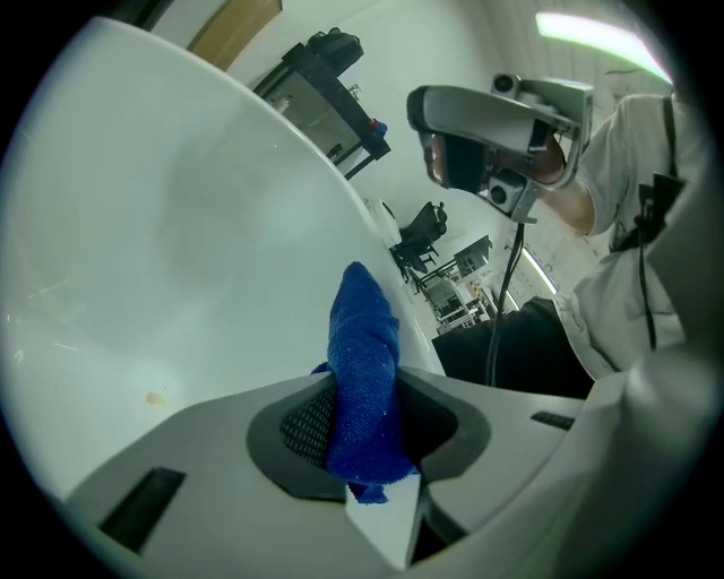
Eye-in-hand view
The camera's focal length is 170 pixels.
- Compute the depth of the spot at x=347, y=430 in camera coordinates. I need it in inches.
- It's roughly 2.8 in from the lens.
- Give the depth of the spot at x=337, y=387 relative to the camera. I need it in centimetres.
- 8.8 cm, roughly.
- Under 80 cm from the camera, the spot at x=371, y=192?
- Nope
